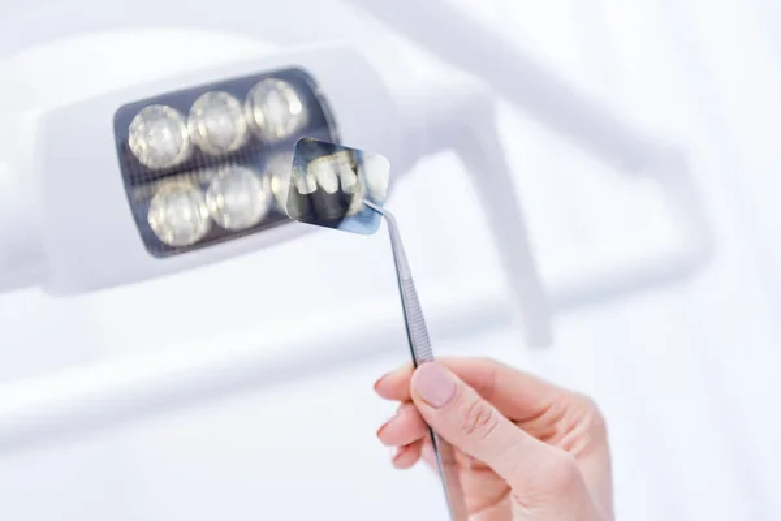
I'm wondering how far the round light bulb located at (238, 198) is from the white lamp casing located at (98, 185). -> 10.7 centimeters
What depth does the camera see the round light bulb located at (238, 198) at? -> 91.7 centimeters
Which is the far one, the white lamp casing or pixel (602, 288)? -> Pixel (602, 288)
